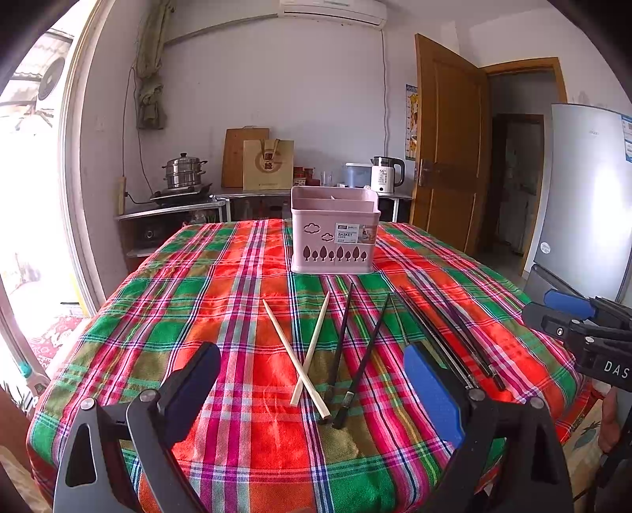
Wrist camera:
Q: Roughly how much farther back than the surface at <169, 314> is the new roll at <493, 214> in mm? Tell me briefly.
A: I don't see the new roll anywhere in the frame.
